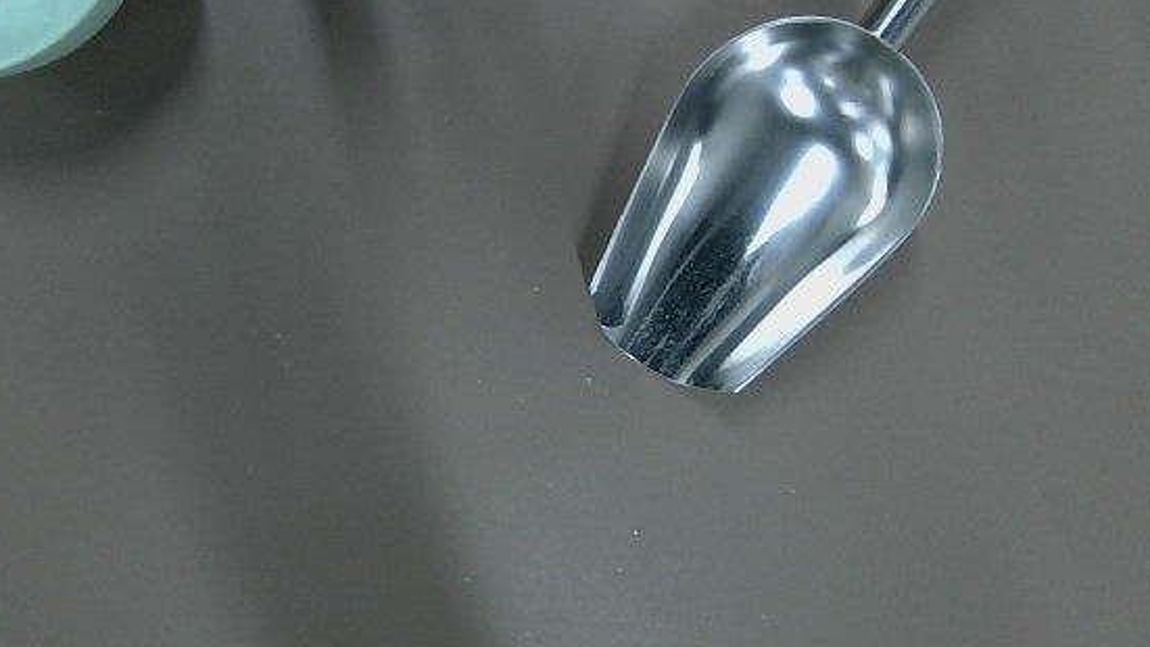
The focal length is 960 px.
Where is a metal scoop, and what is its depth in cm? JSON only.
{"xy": [796, 157], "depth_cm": 36.3}
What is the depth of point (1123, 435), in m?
0.386
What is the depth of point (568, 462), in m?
0.388
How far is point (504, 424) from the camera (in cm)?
38.8
